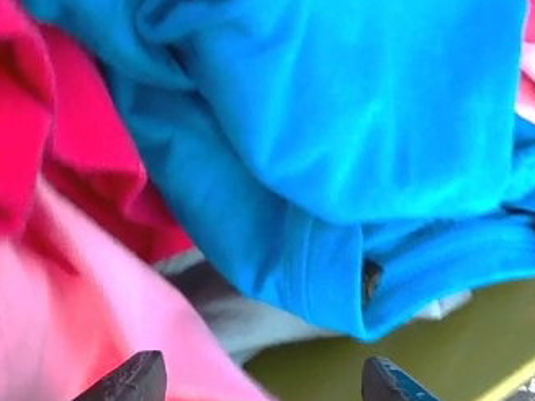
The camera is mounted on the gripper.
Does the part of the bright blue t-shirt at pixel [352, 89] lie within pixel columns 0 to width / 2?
no
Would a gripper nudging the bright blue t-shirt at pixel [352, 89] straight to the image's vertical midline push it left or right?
left
